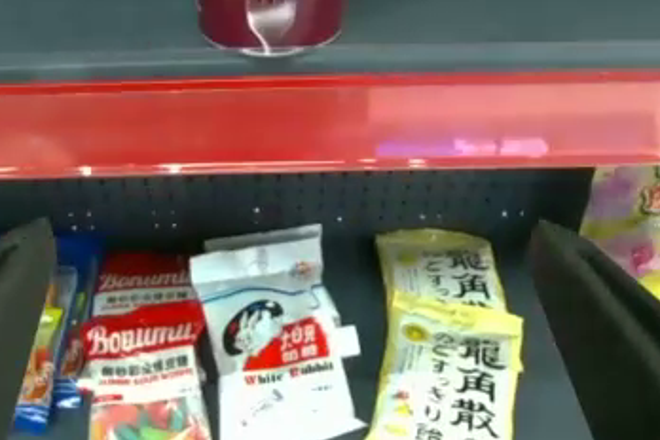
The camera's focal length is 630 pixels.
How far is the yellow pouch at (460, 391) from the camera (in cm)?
57.9
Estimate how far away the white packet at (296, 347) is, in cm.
63.0
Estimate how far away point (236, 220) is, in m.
0.730
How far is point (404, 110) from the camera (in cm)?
26.2
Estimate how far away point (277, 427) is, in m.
0.585
